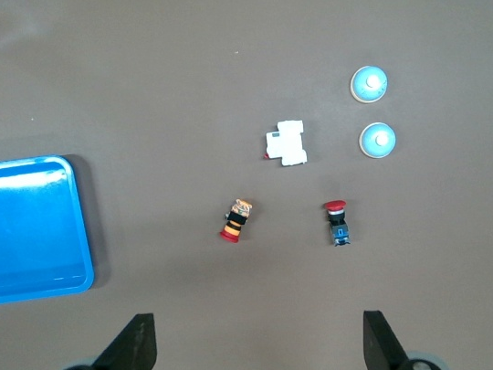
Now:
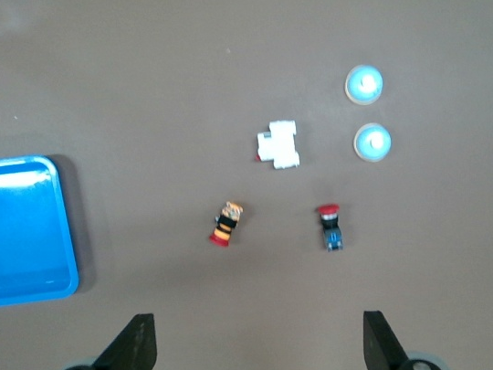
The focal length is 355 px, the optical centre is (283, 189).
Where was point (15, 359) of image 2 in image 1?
[33, 353]
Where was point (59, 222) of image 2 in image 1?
[75, 220]
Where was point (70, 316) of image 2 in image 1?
[85, 311]
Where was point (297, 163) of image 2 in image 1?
[304, 160]
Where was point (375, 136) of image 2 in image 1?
[380, 134]
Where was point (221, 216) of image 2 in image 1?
[231, 213]
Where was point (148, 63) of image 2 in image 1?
[159, 65]
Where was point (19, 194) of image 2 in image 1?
[36, 193]
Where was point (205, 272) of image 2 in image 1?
[216, 268]
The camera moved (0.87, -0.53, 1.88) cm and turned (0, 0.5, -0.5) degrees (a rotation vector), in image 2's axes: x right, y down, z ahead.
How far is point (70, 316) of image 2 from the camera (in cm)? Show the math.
In image 1: (85, 311)
Lens distortion: small
Without the rotation = (85, 311) rotated by (0, -0.5, 0.5) degrees = (80, 310)
Parallax in x = 80 - 70 = 10 px
Pixels from centre = 80 - 283 = -203 px
Depth = (focal length * move right - pixels from centre * move ahead) / parallax = (355 * 0.87 - (-203) * 1.88) / 10 = (308.85 - (-381.64)) / 10 = 690.49 / 10 = 69.0 cm
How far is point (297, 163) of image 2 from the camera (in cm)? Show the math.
In image 1: (304, 160)
Lens distortion: small
Without the rotation = (304, 160) rotated by (0, -0.5, 0.5) degrees = (301, 160)
Parallax in x = 301 - 297 = 4 px, too small to triangulate
Estimated depth ~ 60.9 cm
